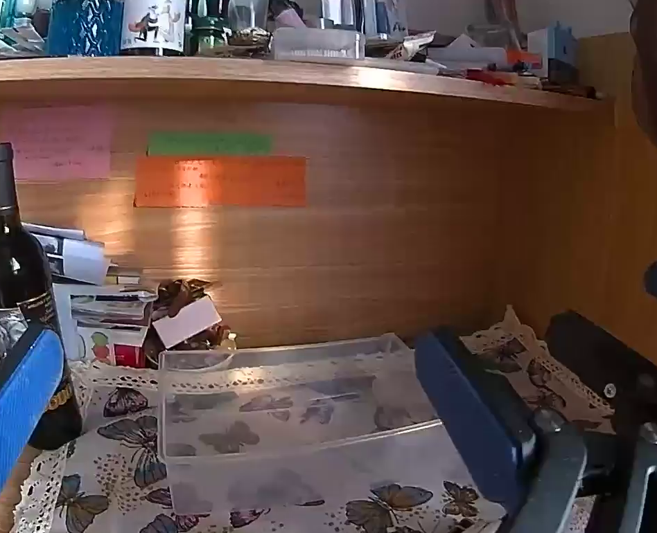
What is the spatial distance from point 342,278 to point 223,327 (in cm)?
17.2

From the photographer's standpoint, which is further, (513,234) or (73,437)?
(513,234)

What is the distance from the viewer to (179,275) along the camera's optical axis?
50.4 centimetres

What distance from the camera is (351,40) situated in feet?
0.843

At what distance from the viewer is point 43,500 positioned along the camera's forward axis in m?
0.256

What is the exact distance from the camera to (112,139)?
425 mm

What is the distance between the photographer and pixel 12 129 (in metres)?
0.376

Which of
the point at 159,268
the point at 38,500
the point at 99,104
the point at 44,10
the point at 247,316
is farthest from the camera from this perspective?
the point at 247,316

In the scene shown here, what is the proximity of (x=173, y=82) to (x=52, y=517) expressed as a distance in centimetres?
36.0

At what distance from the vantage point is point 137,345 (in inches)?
15.95

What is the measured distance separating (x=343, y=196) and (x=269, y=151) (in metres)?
0.113

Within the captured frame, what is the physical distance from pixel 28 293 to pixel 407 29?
0.513 metres

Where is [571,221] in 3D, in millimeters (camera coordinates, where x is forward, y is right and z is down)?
(483, 316, -44)

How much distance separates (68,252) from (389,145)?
0.407 meters

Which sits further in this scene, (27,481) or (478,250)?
(478,250)

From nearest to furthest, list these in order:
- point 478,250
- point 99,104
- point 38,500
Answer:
point 38,500 → point 99,104 → point 478,250

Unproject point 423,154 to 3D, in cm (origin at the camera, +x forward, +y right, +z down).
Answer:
(56.3, 13.5, -14.9)

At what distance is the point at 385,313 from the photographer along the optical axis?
24.43 inches

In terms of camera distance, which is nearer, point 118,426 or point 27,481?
point 27,481

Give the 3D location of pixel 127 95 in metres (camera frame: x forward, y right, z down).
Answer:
(0.365, -0.197, -0.169)

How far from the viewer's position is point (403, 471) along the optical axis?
35.0 cm

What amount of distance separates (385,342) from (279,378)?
0.131 m

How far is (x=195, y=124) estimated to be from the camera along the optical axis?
17.85 inches
